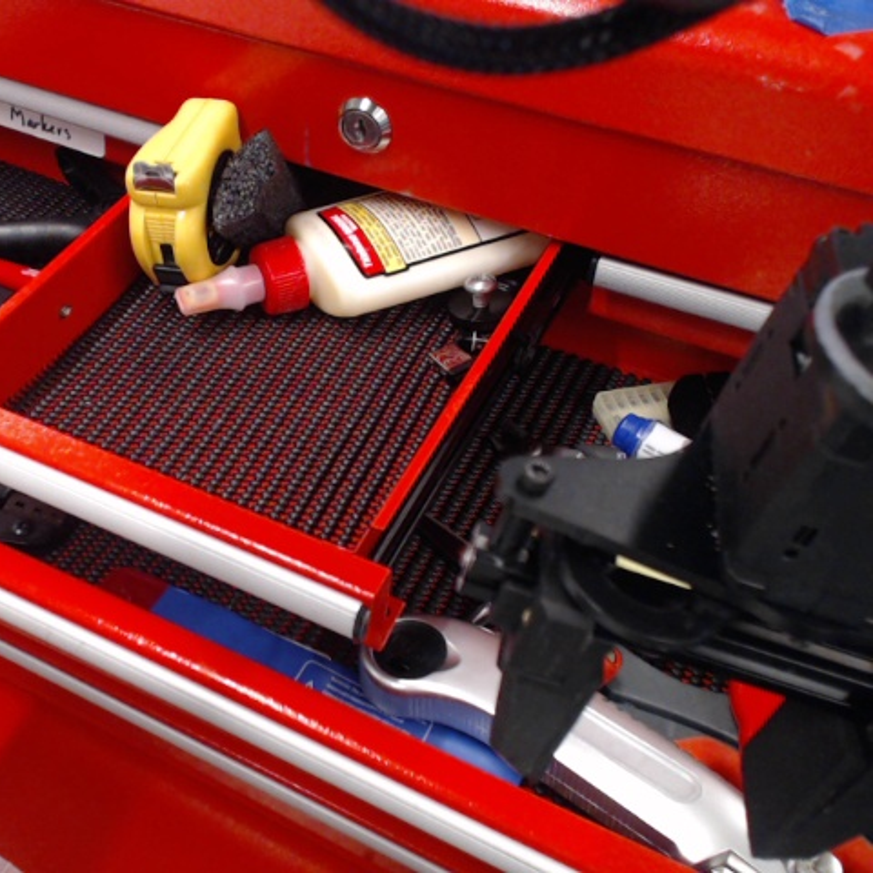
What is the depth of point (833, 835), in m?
0.204
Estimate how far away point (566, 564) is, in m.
0.186
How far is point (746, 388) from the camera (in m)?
0.190
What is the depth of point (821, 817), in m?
0.201
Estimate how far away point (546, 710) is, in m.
0.199
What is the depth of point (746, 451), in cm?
18.0
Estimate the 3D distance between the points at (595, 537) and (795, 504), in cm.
3.0
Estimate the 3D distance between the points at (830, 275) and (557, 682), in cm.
8.0
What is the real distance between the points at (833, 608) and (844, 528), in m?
0.017
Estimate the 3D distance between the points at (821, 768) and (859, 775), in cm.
1.3
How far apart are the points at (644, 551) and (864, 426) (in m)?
0.040
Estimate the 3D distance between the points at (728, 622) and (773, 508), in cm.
3.8
